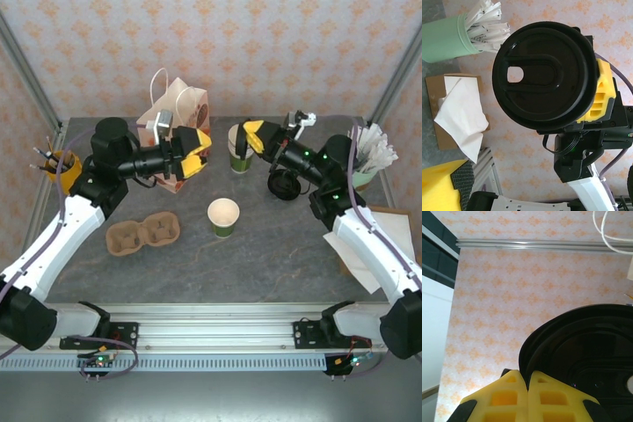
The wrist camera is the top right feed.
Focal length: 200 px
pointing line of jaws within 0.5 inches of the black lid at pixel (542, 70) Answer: No.
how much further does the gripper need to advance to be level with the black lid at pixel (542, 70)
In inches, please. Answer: 3 inches.
